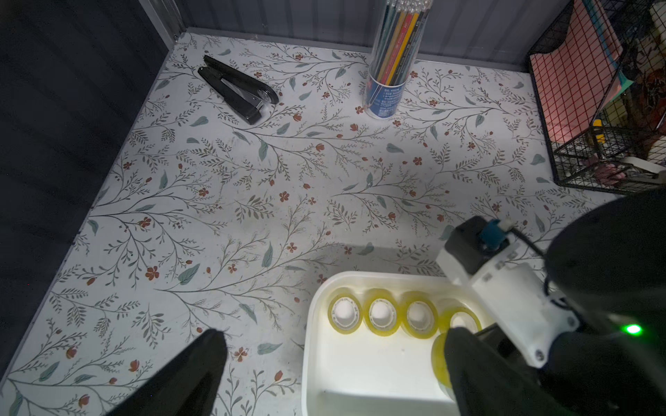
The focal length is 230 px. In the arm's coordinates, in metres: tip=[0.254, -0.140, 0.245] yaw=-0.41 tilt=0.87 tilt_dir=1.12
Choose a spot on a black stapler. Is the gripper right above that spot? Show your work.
Black stapler: at (244, 91)
Going straight down, the gripper lands at: (324, 321)
Gap right in the image ≈ -0.150 m
Gap up in the image ≈ 0.352 m
Image right, in the arm's axes = (cos(yaw), sin(yaw)) = (cos(-0.41), sin(-0.41)) = (0.917, -0.399)
Image up, in the arm's axes = (-sin(yaw), cos(yaw)) = (0.399, 0.917)
Move = gap right × image right + gap up × image up = -0.150 × (0.917, -0.399) + 0.352 × (0.399, 0.917) = (0.003, 0.383) m
Goal = tip + move = (0.254, -0.140) + (0.003, 0.383) = (0.257, 0.243) m
Distance to move = √(0.003² + 0.383²) = 0.383 m
Lined up (within 0.02 m)? 0.383 ≥ 0.02, so no
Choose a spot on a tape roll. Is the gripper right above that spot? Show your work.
Tape roll: at (380, 305)
Going straight down, the gripper lands at: (324, 321)
Gap right in the image ≈ 0.076 m
Gap up in the image ≈ 0.019 m
Image right, in the arm's axes = (cos(yaw), sin(yaw)) = (cos(-0.41), sin(-0.41)) = (0.917, -0.399)
Image up, in the arm's axes = (-sin(yaw), cos(yaw)) = (0.399, 0.917)
Move = gap right × image right + gap up × image up = 0.076 × (0.917, -0.399) + 0.019 × (0.399, 0.917) = (0.077, -0.013) m
Goal = tip + move = (0.254, -0.140) + (0.077, -0.013) = (0.331, -0.153) m
Distance to move = √(0.077² + (-0.013)²) = 0.078 m
Lined up (within 0.02 m)? 0.078 ≥ 0.02, so no
